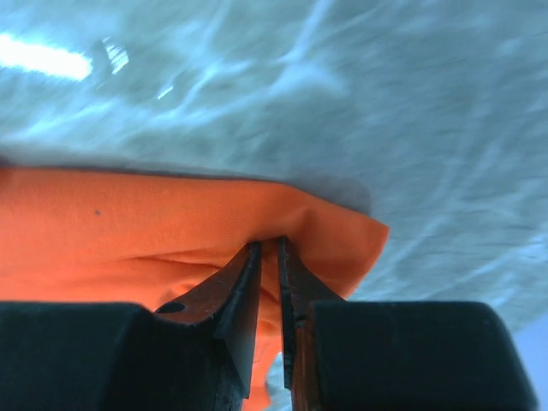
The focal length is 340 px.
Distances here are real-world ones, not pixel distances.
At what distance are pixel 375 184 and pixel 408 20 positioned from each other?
6.2 centimetres

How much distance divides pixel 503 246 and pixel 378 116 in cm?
12.5

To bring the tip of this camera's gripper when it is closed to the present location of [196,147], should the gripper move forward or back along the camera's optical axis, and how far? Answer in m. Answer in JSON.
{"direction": "back", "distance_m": 0.033}

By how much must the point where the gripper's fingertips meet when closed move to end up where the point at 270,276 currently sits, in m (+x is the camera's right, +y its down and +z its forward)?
(0.000, 0.015, 0.007)

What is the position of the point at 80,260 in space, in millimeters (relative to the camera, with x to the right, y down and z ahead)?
(-79, 22, 131)

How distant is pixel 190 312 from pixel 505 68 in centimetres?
12.7

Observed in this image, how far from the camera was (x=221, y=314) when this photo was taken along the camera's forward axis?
80 mm

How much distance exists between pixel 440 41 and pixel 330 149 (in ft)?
0.160

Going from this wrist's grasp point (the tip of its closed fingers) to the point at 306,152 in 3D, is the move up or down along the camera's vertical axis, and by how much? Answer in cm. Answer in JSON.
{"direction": "up", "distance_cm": 3.7}

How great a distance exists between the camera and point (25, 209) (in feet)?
0.375

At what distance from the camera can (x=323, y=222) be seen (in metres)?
0.143

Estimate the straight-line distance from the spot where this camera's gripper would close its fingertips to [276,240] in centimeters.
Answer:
0.6

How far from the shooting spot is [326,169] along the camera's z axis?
0.131 metres

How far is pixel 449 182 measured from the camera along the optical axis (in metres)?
0.147

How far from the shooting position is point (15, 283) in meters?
0.139

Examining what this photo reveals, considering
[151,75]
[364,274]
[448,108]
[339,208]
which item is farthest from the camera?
[364,274]

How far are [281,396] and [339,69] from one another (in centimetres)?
26.0

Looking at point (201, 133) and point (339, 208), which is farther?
point (339, 208)

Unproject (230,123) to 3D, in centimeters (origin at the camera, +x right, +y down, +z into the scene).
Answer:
(-1.7, -2.7, 11.2)

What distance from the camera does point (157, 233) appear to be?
0.425ft

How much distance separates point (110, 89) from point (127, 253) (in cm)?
6.5

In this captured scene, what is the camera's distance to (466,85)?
116mm

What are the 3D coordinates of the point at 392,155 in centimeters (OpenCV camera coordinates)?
(4.4, -1.9, 13.2)

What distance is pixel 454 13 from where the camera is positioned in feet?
0.328

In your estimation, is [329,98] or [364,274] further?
[364,274]

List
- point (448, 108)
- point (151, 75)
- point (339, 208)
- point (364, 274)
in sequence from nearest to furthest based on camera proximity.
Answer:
1. point (151, 75)
2. point (448, 108)
3. point (339, 208)
4. point (364, 274)

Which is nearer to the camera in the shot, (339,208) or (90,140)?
(90,140)
